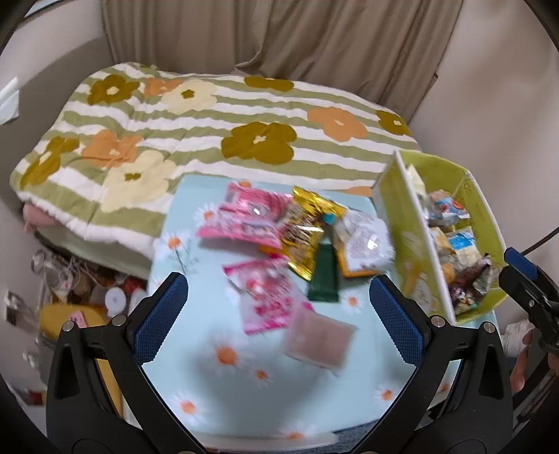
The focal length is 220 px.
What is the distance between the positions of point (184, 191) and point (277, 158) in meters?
0.419

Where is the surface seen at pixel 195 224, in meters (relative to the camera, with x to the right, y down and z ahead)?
(-0.137, 0.015, 0.336)

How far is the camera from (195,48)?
947mm

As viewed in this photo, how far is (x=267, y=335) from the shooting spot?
0.861 ft

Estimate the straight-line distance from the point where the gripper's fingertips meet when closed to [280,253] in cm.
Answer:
17.5

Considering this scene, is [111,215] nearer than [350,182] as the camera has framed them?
Yes

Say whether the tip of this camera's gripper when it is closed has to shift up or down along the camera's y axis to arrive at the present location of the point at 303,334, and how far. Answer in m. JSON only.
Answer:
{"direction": "down", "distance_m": 0.125}

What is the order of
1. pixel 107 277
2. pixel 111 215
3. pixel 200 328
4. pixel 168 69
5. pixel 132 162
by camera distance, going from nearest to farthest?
pixel 200 328
pixel 111 215
pixel 132 162
pixel 107 277
pixel 168 69

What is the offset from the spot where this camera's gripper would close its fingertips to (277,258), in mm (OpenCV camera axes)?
(-2, 25, 161)

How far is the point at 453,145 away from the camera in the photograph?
2.709ft

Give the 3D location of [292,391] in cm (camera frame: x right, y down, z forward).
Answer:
(1.8, 23.9, 21.9)

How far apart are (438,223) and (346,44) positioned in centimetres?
118.8

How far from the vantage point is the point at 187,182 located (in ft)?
1.254

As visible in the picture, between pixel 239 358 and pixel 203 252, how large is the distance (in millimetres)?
166

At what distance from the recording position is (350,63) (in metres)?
1.016

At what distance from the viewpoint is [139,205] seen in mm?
495

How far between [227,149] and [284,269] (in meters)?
0.535

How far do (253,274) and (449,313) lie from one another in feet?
0.863

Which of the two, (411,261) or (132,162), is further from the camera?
(132,162)

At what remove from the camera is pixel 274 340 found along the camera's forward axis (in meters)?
0.259

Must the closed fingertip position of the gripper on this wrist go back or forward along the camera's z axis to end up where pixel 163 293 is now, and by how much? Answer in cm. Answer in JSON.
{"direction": "back", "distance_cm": 4.7}

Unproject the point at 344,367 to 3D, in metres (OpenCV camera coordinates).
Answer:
(0.095, 0.223, 0.245)

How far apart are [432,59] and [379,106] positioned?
0.518 metres

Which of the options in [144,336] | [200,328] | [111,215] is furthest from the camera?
[111,215]

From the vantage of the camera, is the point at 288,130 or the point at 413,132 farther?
the point at 413,132

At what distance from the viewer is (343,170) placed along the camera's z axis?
74.1cm

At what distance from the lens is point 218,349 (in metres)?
0.239
